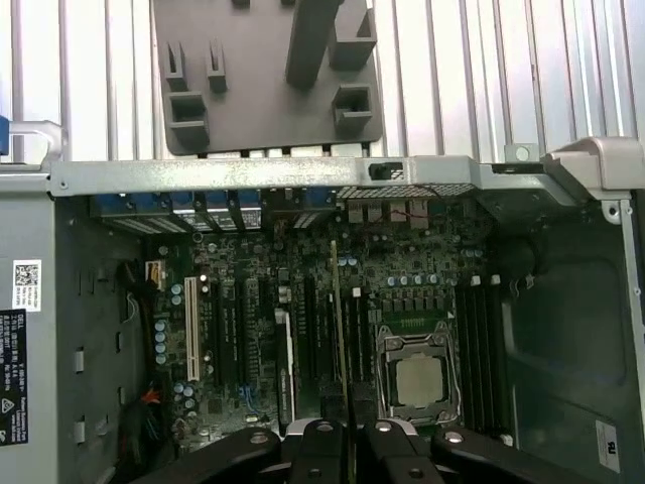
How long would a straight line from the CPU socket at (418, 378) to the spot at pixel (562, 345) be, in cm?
12 centimeters.
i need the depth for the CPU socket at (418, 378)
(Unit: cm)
36 centimeters.
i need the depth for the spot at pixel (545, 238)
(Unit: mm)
324 millimeters.
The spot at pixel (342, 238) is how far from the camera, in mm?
368 millimeters.
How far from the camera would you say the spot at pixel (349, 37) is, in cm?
36 centimeters.
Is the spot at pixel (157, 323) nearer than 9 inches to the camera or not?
Nope.
